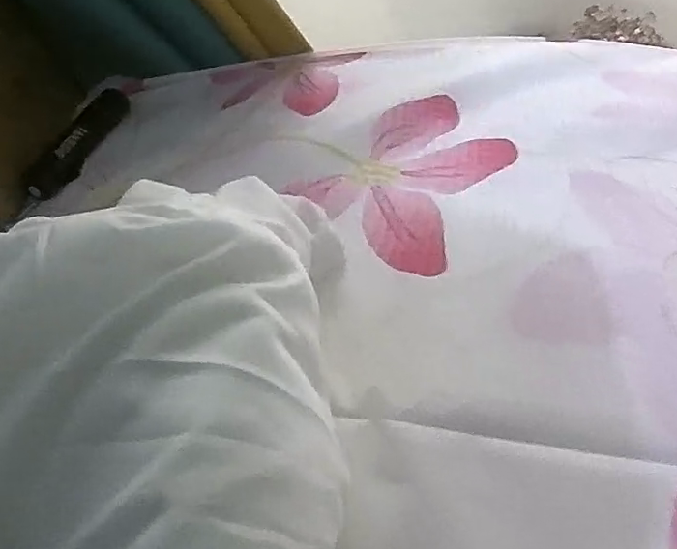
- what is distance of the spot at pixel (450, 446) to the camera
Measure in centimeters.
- 13.6 cm
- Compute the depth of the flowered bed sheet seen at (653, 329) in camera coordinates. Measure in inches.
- 5.8 in
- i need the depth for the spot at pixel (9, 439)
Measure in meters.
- 0.117 m
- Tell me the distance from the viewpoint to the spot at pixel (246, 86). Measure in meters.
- 0.309 m
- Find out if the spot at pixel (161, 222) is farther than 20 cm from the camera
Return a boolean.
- False
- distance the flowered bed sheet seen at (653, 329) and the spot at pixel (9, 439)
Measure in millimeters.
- 167 mm
